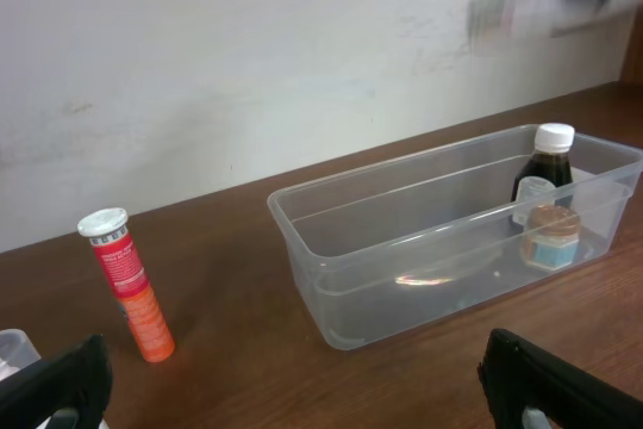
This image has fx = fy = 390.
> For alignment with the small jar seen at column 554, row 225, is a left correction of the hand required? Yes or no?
no
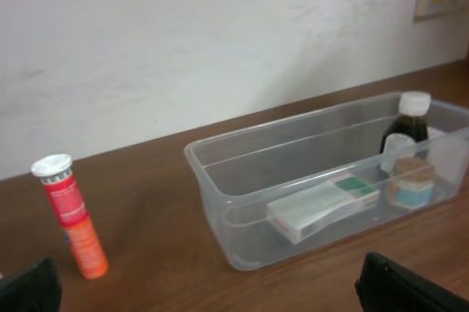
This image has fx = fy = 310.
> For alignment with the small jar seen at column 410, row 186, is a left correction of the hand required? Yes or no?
no
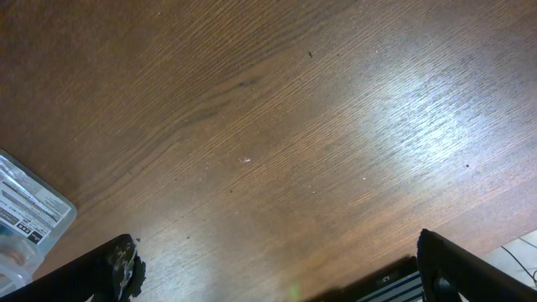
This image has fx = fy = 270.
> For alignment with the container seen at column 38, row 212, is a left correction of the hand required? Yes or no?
yes
